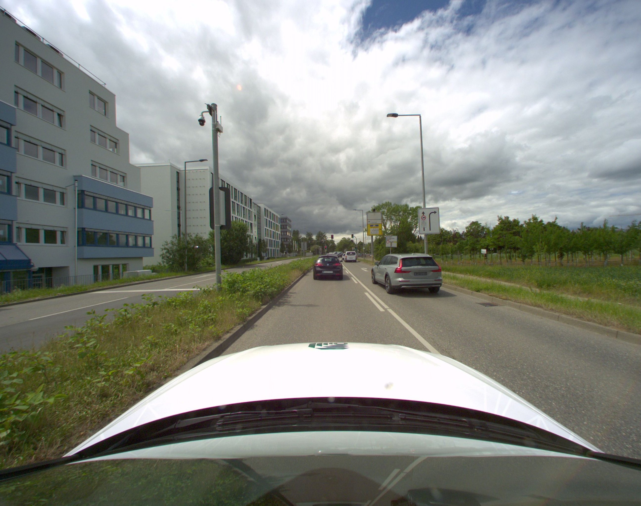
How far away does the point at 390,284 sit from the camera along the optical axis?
29.5 feet

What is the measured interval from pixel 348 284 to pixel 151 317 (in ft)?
28.0

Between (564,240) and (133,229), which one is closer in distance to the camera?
(564,240)

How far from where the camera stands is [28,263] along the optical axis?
18212mm

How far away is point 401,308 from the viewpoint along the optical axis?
6508 millimetres

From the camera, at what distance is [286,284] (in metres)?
9.49

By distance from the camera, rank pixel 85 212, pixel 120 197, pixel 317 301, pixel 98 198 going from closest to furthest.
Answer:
pixel 317 301 < pixel 85 212 < pixel 98 198 < pixel 120 197

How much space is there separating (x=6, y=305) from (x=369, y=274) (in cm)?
1629

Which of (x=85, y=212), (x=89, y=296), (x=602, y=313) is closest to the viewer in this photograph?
(x=602, y=313)

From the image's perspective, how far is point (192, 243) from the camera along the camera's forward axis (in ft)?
74.6

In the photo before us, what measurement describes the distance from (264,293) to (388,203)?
50743 millimetres

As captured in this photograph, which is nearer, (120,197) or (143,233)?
(120,197)

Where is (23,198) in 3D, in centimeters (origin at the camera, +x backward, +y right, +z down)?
(-1976, -2485, -431)

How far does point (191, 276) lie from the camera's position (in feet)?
62.9

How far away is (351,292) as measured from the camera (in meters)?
9.16

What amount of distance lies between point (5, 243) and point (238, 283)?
24.0m

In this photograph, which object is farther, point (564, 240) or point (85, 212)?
point (564, 240)

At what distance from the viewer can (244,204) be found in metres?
64.3

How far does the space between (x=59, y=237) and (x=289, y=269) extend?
79.5 ft

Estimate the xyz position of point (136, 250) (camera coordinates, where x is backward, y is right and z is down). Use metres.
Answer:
(-29.52, -23.25, -0.12)

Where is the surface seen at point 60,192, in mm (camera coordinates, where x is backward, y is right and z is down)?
(-22404, -24737, -5420)

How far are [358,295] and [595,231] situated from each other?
131 ft

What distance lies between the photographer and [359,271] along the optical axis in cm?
1983
